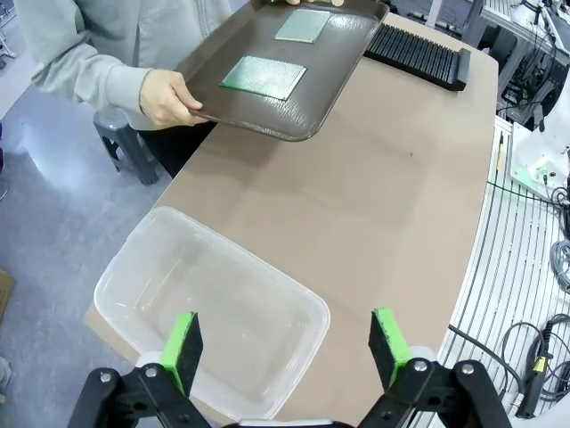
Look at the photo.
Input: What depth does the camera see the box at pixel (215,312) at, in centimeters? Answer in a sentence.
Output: The distance between the lens and the box at pixel (215,312) is 51 centimeters.
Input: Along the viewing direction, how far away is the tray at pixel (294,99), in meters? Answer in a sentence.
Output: Along the camera's viewing axis, the tray at pixel (294,99) is 0.44 meters out.
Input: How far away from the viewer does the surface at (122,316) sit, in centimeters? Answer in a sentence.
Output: From the viewpoint of this photo, the surface at (122,316) is 47 centimeters away.
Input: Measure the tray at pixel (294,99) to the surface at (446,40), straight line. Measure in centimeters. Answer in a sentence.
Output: distance from the tray at pixel (294,99) to the surface at (446,40) is roughly 72 centimeters
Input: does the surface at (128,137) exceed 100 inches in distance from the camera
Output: Nope.
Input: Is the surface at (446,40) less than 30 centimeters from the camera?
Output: Nope.
